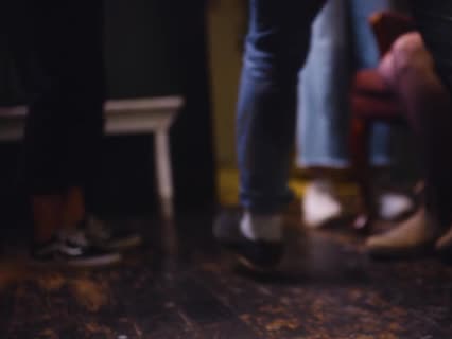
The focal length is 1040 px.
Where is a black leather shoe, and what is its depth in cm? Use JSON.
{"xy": [246, 246], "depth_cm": 268.0}
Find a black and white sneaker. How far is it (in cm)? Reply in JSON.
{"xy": [72, 252], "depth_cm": 297.9}
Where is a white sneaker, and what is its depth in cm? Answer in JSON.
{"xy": [319, 203], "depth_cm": 356.1}
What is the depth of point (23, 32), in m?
2.817
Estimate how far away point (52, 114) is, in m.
2.867
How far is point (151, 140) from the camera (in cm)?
413.3
